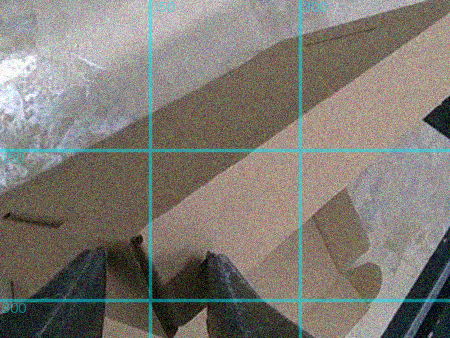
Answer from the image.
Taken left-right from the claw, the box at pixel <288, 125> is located 0.042 metres to the right.
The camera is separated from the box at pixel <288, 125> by 0.179 metres.
